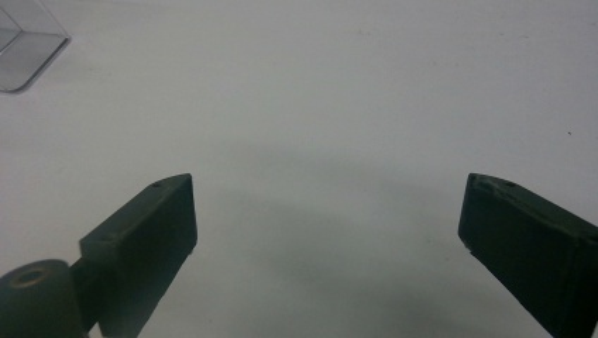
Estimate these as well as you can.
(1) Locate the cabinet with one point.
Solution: I don't see the cabinet anywhere in the frame.
(2) What's the camera's distance to the box, in m?
Solution: 0.214 m.
